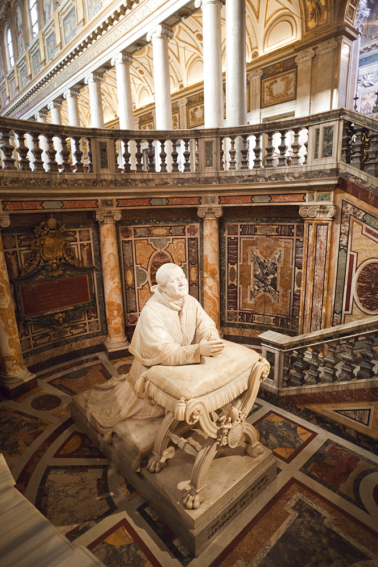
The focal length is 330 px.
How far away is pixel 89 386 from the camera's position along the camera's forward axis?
238 inches

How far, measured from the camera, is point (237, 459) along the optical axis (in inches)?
143

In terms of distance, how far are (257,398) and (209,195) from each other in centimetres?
410

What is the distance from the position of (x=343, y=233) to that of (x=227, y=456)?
4.06 m

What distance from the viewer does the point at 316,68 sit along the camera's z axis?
9875 millimetres

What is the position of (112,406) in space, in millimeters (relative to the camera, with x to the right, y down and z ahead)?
(-998, 1614, 4289)

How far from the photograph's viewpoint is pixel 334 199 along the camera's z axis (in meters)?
5.61

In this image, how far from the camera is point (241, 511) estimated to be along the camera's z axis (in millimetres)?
3391

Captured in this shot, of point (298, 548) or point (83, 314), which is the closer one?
point (298, 548)

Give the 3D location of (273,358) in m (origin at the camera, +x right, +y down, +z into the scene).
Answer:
(1.37, 1.21, 5.34)

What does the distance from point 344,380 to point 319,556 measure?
2030mm

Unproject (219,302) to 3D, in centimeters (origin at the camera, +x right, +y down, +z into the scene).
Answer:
(70, 44, 761)

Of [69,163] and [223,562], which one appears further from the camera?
[69,163]

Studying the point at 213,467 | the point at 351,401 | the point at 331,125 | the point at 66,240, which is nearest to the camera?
the point at 213,467

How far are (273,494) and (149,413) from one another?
167 cm

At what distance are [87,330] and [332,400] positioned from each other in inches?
203

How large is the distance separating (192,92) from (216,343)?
13.8 meters

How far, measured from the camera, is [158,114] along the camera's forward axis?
28.5 ft

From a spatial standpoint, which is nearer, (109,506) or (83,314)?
(109,506)

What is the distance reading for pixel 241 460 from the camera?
3.62m

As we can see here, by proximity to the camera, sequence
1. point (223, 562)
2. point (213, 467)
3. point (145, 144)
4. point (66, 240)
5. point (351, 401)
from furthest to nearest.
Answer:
point (145, 144)
point (66, 240)
point (351, 401)
point (213, 467)
point (223, 562)

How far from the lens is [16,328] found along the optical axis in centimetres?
581

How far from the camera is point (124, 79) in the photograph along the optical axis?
408 inches
